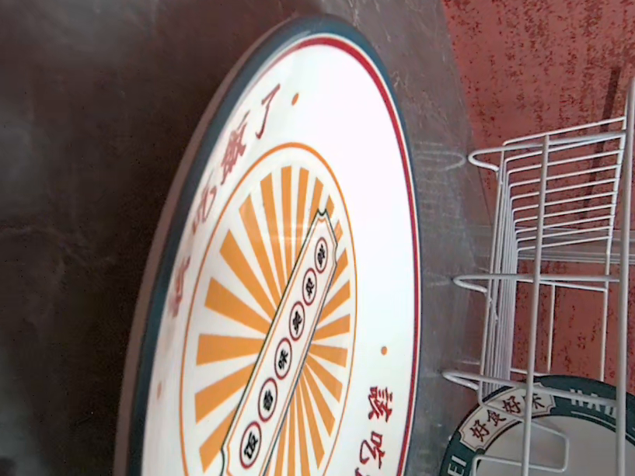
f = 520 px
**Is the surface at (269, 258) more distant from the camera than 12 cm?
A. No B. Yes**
B. Yes

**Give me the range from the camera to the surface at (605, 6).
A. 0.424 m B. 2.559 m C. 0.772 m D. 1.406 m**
A. 0.424 m

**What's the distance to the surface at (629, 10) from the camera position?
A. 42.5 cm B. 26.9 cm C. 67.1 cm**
A. 42.5 cm

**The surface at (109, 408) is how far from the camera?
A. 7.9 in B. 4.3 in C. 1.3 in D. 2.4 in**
B. 4.3 in

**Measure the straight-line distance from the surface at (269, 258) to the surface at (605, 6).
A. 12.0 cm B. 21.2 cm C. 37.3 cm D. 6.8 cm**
C. 37.3 cm

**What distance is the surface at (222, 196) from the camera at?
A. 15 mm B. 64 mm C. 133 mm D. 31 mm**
C. 133 mm

